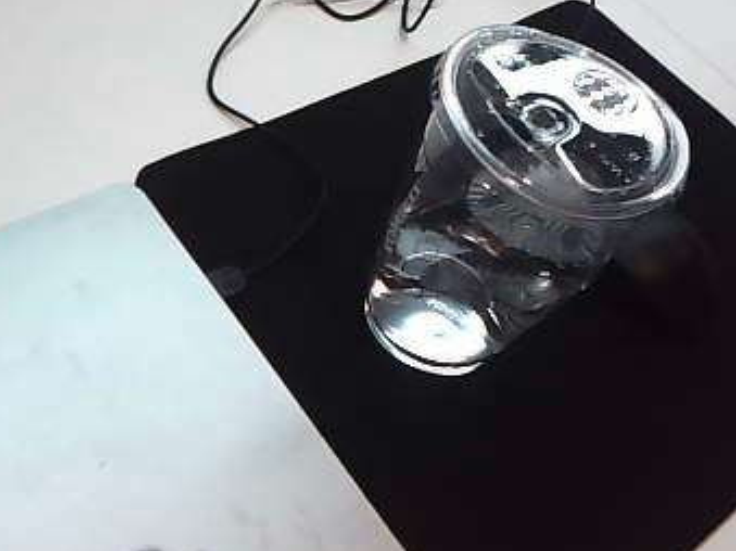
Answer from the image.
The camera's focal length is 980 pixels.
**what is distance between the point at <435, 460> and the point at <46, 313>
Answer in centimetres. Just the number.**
17.6

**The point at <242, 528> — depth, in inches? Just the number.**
14.8

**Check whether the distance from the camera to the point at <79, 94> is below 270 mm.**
Nope

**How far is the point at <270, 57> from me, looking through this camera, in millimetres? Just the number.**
559

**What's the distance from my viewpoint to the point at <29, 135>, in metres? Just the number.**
0.475

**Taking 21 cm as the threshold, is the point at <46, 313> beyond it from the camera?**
Yep

